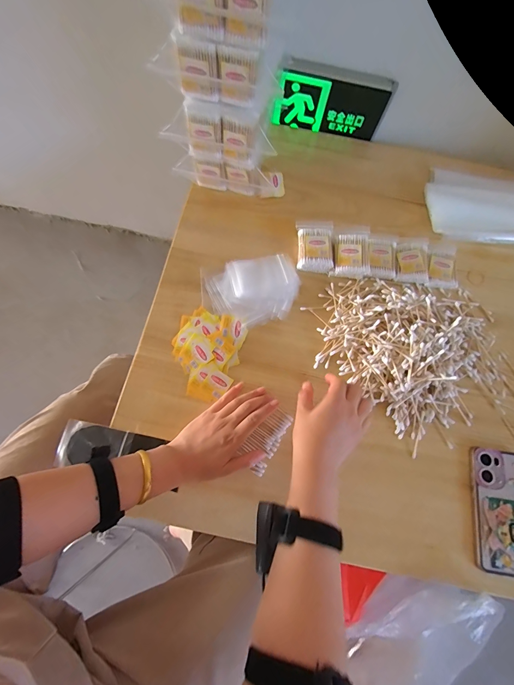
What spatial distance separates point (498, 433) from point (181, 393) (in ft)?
1.629

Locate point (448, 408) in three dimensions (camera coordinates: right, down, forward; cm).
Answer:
(29.9, 10.4, 48.3)

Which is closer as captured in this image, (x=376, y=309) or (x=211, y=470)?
(x=211, y=470)

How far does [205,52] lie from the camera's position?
15.75 inches

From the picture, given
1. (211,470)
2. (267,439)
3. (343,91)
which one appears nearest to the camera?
(211,470)

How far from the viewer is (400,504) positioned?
0.443m

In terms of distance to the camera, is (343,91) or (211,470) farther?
(343,91)

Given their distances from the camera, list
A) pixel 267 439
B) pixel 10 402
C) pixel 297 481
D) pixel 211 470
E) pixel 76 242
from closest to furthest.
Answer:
pixel 297 481 → pixel 211 470 → pixel 267 439 → pixel 10 402 → pixel 76 242

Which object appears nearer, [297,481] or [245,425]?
[297,481]

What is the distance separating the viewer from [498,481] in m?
0.451

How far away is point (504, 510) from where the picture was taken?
43.6 centimetres

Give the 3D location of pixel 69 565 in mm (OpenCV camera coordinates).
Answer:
(-475, 565, 782)

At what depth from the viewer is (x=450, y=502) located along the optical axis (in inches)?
17.57

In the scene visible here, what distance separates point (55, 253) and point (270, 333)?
1.004 m

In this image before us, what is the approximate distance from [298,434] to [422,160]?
2.020 feet

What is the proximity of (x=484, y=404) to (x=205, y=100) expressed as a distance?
63.6 centimetres

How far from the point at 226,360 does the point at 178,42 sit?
428 millimetres

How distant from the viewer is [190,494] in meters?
0.450

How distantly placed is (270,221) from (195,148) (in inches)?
6.76

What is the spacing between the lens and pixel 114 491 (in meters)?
0.350

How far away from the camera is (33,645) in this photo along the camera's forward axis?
0.317 m

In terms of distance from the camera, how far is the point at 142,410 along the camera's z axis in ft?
1.549

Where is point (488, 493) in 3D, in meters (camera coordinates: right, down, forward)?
(0.334, 0.218, 0.447)
